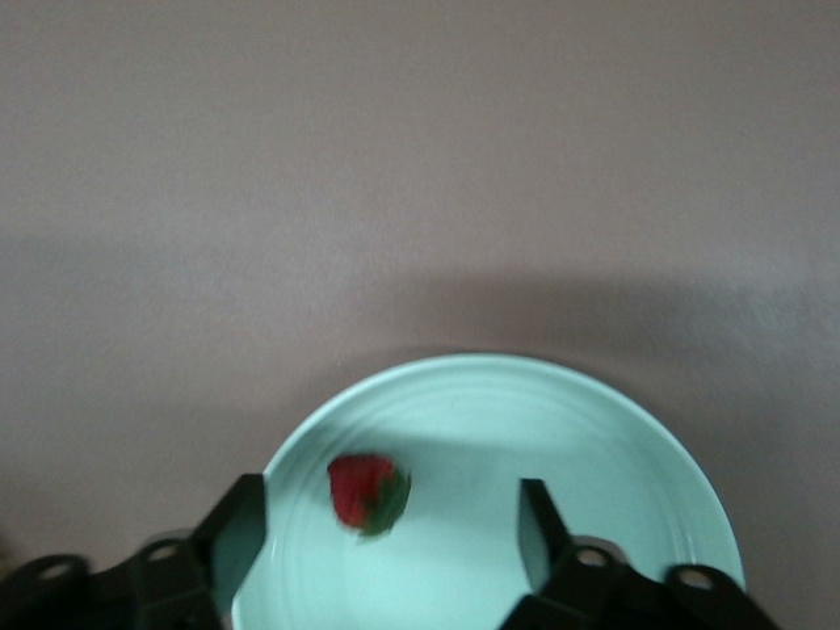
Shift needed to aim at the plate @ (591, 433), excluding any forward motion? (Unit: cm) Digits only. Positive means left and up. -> [-7.8, +1.2]
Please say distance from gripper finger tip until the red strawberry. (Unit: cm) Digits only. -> 3.7
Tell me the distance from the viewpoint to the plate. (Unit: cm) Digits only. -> 20.7
